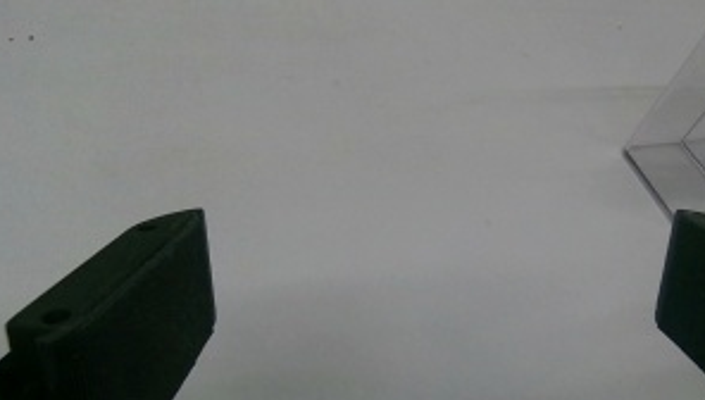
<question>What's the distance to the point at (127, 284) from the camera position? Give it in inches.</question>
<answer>It's roughly 2.8 in from the lens.</answer>
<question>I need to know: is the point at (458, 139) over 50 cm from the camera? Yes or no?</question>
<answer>no</answer>
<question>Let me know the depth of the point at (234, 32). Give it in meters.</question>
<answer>The point at (234, 32) sits about 0.281 m away.</answer>
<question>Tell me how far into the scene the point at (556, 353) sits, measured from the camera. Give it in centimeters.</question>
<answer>Depth: 18.1 cm.</answer>
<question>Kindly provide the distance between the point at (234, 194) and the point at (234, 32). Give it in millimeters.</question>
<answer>I get 111 mm.</answer>
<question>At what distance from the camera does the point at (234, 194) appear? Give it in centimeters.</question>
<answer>It's 21.1 cm away.</answer>
